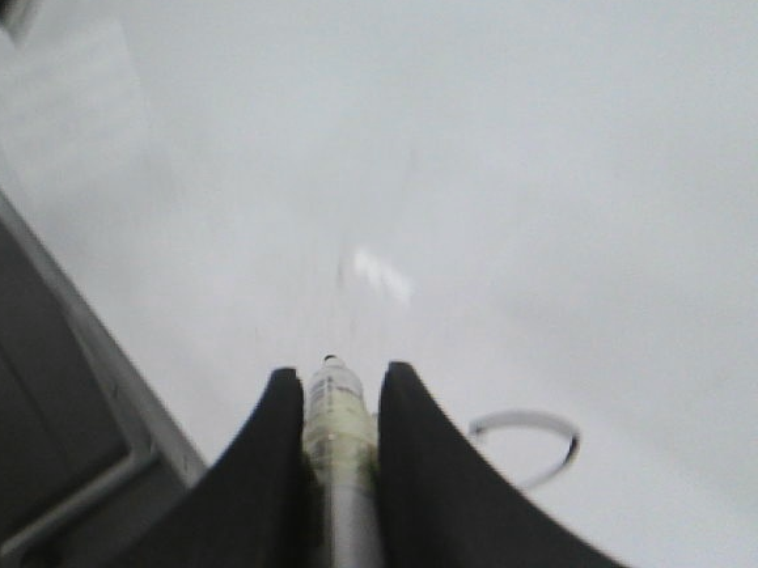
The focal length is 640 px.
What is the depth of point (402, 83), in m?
0.362
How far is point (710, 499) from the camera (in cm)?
24.2
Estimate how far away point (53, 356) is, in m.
1.127
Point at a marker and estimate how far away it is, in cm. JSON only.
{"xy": [335, 450], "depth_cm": 9.4}
